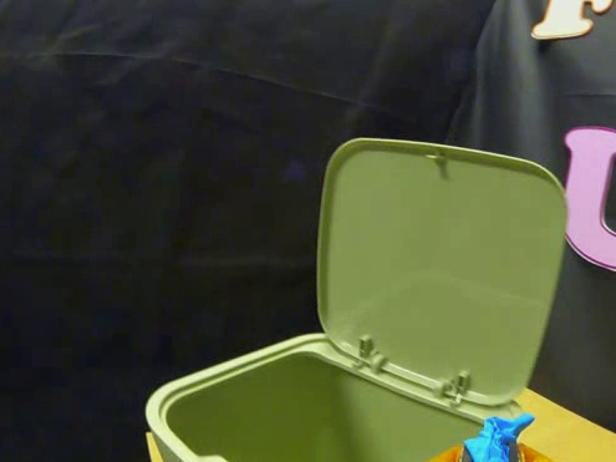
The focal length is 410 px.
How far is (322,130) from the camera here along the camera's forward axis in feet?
2.702

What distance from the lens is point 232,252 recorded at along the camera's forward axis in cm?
78.0

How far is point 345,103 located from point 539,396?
79.3cm

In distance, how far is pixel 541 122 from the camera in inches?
29.42

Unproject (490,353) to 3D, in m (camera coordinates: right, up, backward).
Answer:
(0.105, -0.081, -0.211)

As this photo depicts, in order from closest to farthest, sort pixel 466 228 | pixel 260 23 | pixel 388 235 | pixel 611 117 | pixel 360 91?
pixel 466 228 → pixel 388 235 → pixel 611 117 → pixel 260 23 → pixel 360 91

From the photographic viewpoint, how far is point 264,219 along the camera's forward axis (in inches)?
31.44

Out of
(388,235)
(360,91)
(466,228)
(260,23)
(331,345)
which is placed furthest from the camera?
(360,91)

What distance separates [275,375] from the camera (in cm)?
28.3

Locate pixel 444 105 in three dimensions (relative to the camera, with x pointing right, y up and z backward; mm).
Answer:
(308, 362, -932)

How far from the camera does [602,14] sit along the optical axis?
622 mm

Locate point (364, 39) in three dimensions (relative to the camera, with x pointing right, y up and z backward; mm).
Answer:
(76, 482, -818)

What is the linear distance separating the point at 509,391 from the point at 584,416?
1.847 ft

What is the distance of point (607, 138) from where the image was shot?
593 mm

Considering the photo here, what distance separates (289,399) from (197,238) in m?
0.511

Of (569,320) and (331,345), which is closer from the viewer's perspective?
(331,345)

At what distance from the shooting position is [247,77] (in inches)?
29.20

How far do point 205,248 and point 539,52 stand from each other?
871mm

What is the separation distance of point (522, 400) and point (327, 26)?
952mm

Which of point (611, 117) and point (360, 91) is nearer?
point (611, 117)

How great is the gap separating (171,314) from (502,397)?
66.2 centimetres

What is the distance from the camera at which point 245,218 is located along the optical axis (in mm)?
784

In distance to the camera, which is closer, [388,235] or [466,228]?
[466,228]
